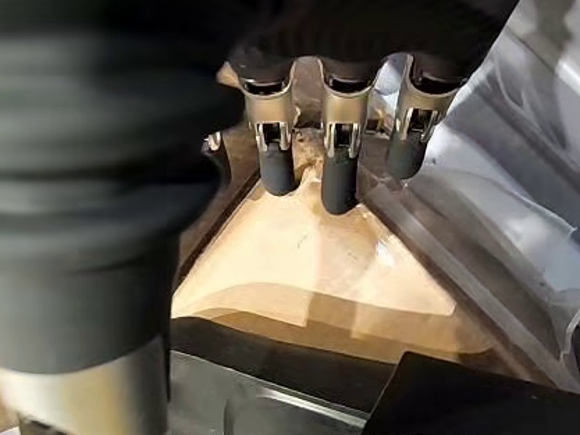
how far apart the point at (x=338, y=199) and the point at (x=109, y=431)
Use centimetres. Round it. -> 11
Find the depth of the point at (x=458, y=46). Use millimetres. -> 88
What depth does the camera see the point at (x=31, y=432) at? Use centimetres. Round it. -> 7
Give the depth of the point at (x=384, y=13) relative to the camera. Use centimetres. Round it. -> 8
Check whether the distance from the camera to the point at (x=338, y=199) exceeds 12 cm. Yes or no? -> yes
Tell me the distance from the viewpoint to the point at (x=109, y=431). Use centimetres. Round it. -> 7
